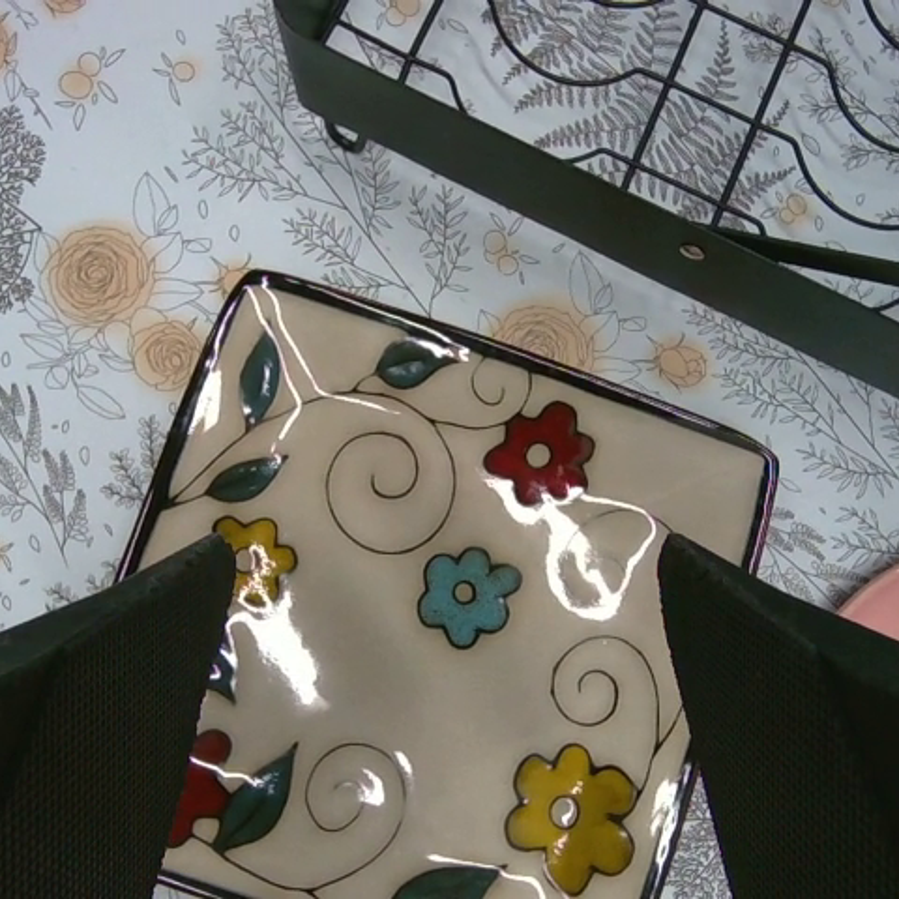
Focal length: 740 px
Q1. what sideways move puts the gripper in line with the rack at pixel (684, 233)?
A1. right: 0.073 m

Q2. Quick one: fingertip distance to the plate at pixel (442, 712)?
A2. 0.135 m

Q3. How far forward must the end effector still travel before its fingertips draw level with the rack at pixel (684, 233)?
A3. 0.118 m

